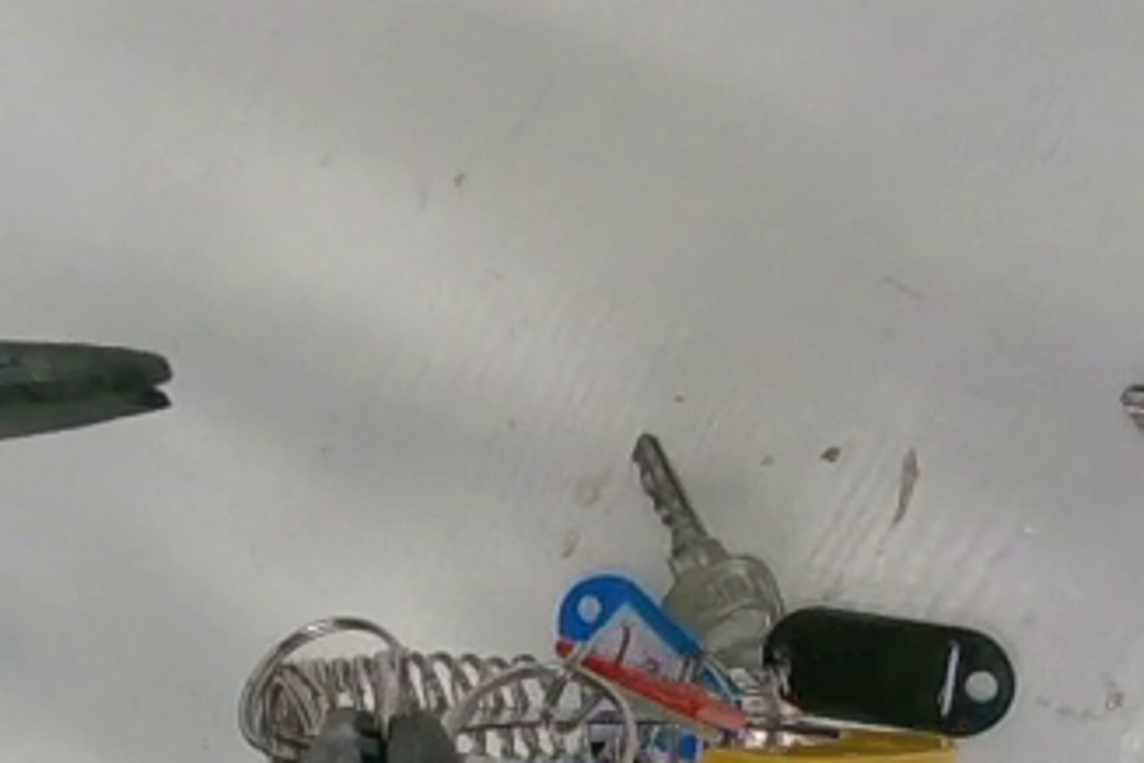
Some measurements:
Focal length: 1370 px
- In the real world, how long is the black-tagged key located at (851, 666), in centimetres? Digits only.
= 4.8
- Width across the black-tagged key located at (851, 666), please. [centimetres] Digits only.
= 2.1
